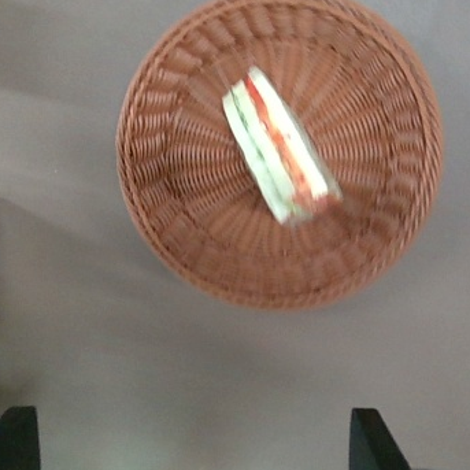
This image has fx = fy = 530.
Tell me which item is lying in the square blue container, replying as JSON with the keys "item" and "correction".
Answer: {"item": "a wrapped-looking sandwich with layers of white, green and red", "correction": "The container is a round, reddish-brown woven basket, not a square blue one."}
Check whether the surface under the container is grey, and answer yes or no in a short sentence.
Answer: Yes, the surface is grey.
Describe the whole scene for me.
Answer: A round, reddish-brown woven basket sits on a plain grey surface, seen from above, with a layered sandwich-like item inside it. The dark tips of the gripper show at the bottom left and bottom right corners. The rest of the surface is empty apart from soft shadows.
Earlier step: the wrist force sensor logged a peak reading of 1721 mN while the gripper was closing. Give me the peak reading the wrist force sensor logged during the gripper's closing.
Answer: 1721 mN
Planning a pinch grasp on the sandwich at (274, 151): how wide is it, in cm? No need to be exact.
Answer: 5
